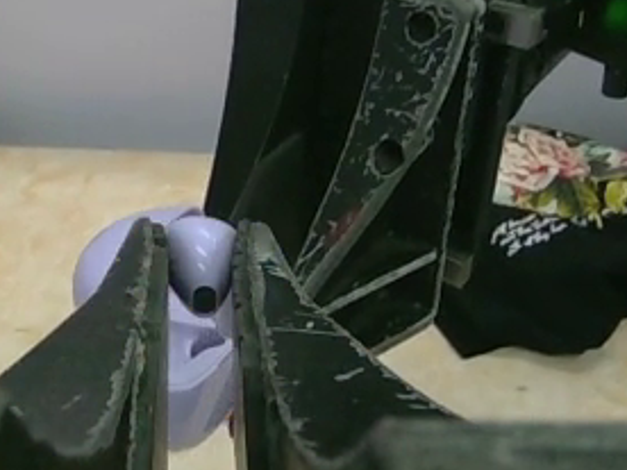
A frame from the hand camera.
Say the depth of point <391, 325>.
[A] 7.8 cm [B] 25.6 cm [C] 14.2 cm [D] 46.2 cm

B

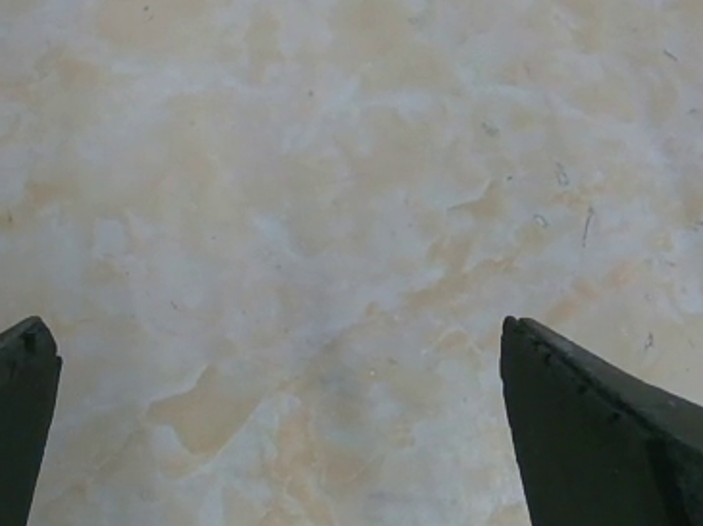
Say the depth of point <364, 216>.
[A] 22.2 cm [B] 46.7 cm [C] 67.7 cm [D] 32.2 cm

D

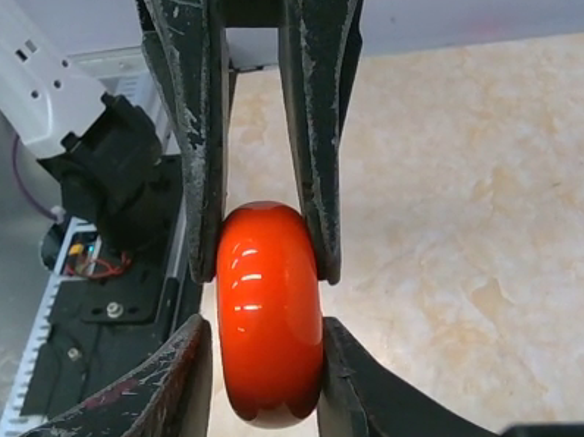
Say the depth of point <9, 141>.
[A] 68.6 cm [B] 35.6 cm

A

